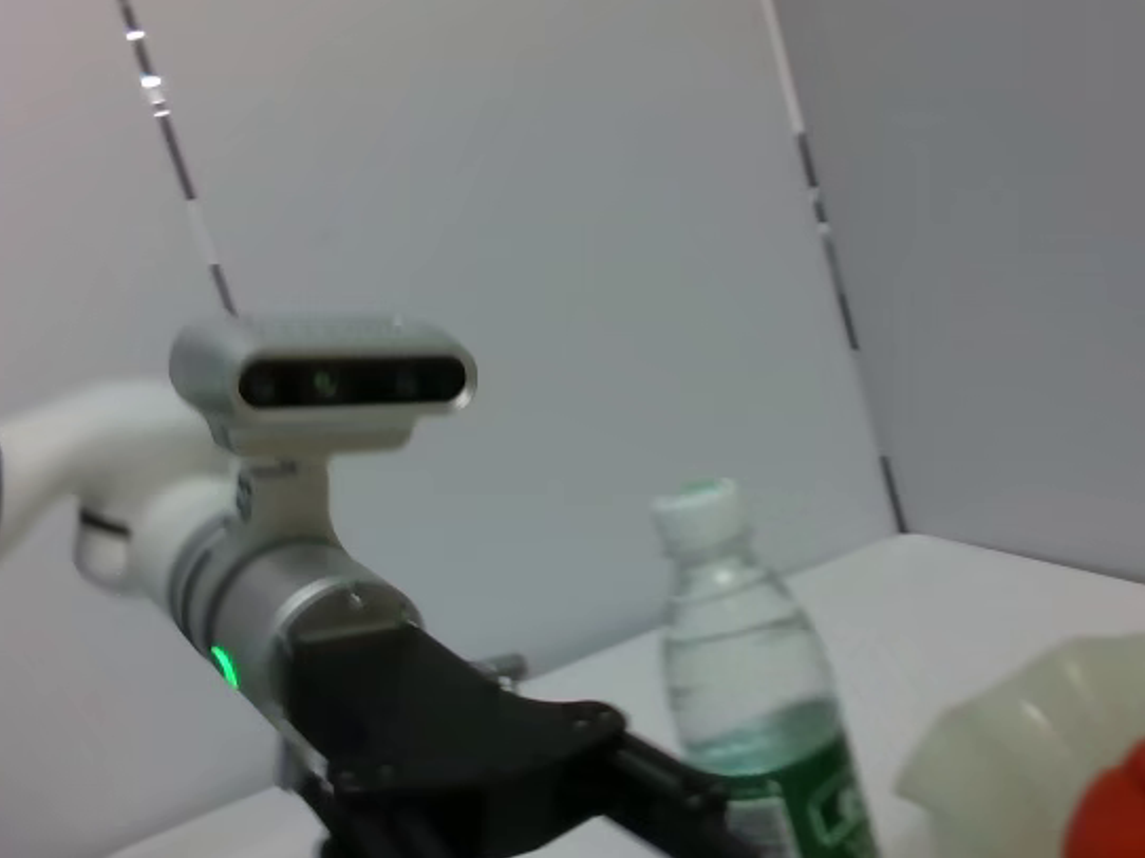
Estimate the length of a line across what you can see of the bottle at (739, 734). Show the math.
True size ≈ 5.7 cm
Opposite edges: (684, 751), (838, 706)
Size in pixels = √((838 - 684)² + (751 - 706)²) = 160 px
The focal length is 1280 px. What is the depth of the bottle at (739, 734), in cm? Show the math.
Distance from the camera = focal length · true size / size in pixels = 1280 · 5.7 / 160 = 45.6 cm
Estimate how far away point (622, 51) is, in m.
0.861
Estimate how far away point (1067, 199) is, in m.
0.680
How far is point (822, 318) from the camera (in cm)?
91.8
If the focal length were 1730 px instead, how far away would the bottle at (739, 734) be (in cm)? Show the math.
Distance from the camera = focal length · true size / size in pixels = 1730 · 5.7 / 160 = 61.6 cm
